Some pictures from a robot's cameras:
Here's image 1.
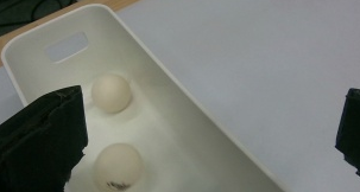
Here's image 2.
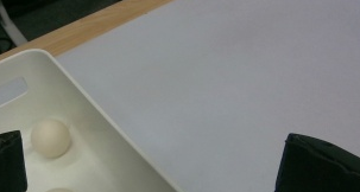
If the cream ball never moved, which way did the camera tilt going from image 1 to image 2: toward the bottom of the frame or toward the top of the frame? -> Toward the top of the frame.
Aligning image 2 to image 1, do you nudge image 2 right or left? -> Right.
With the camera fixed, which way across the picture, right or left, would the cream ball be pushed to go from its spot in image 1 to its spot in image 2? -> Left.
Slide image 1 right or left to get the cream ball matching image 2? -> Left.
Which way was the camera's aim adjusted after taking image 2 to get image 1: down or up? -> Down.
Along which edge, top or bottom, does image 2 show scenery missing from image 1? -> Top.
